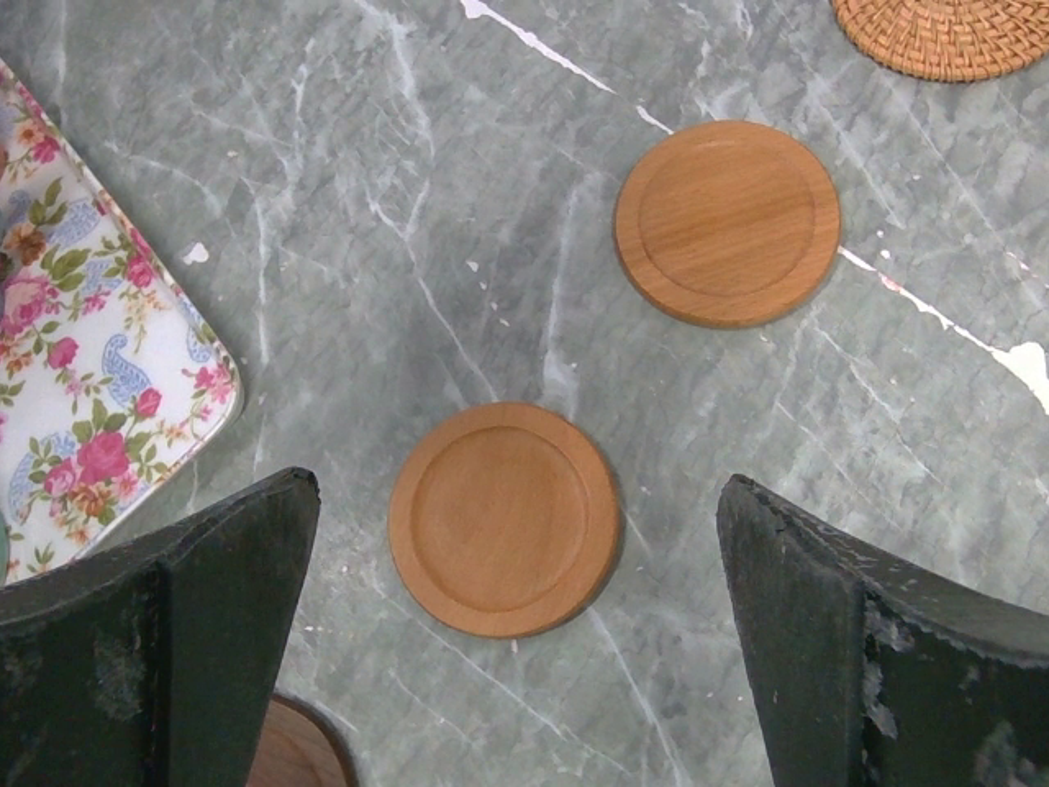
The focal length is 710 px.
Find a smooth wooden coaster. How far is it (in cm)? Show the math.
Position in the image: (730, 197)
Opposite edges: (615, 224), (838, 224)
Apparent span = 838 - 615 = 223 px
Actual span ≈ 8.8 cm
Depth = focal length × actual span / apparent span = 710 × 8.8 / 223 = 28.0 cm
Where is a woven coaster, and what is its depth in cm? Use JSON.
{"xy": [941, 40], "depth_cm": 29.1}
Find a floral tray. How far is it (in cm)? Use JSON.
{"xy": [64, 413], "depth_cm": 32.0}
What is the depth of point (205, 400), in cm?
31.0
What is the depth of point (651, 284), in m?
0.284
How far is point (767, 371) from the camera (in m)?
0.276
